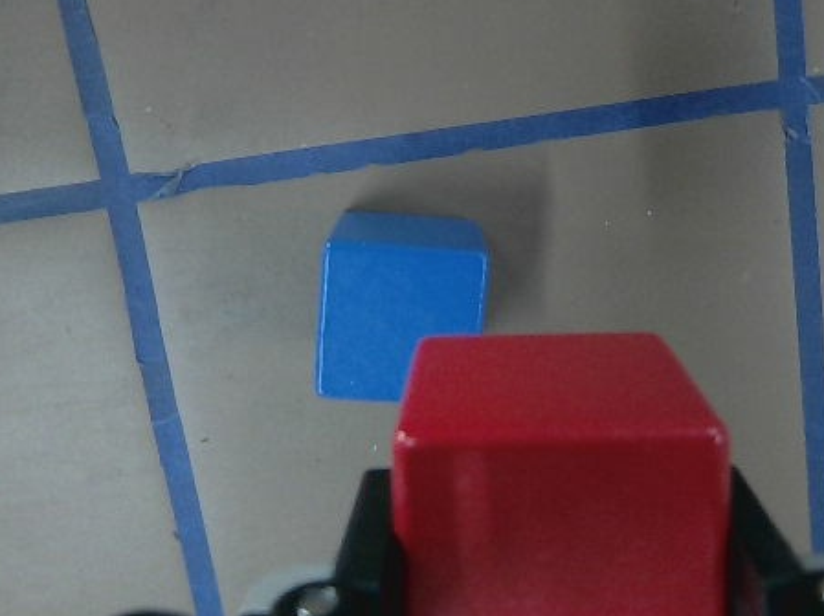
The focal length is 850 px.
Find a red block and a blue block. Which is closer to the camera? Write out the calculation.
Red block: pixel (562, 475), depth ≈ 12.7 cm
Blue block: pixel (402, 279), depth ≈ 25.3 cm
Comparison: 12.7 < 25.3
Closer: red block
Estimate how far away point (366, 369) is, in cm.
25.7
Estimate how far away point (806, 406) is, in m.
0.322
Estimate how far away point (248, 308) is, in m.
0.302
